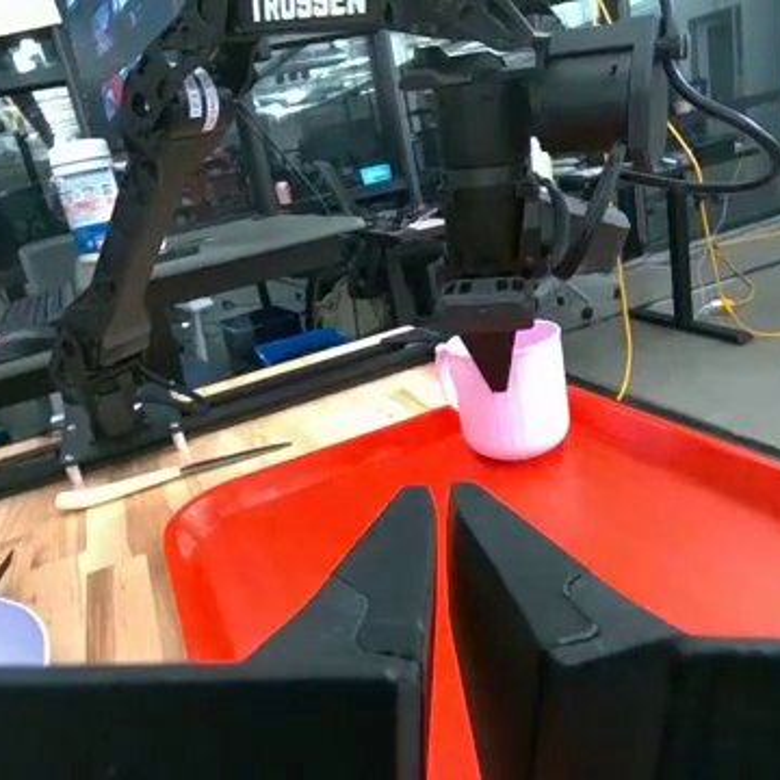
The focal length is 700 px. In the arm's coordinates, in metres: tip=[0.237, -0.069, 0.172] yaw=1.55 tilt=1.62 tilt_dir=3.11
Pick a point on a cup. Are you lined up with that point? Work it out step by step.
Cup: pixel (514, 395)
Where the gripper would land if it went straight down: below the picture
Offset right in the picture ≈ 0.071 m
Offset up in the picture ≈ 0.393 m
Picture right, in the arm's axes = (cos(yaw), sin(yaw)) = (cos(1.55), sin(1.55)) = (0.021, 1.000)
Picture up, in the arm's axes = (-sin(yaw), cos(yaw)) = (-1.000, 0.021)
Move = offset right · picture right + offset up · picture up = 0.071 · (0.021, 1.000) + 0.393 · (-1.000, 0.021) = (-0.392, 0.079) m
Goal = tip + move = (0.237, -0.069) + (-0.392, 0.079) = (-0.155, 0.010) m
Length of the move = √((-0.392)² + 0.079²) = 0.400 m
Lined up (within 0.02 m)? 0.400 ≥ 0.02, so no
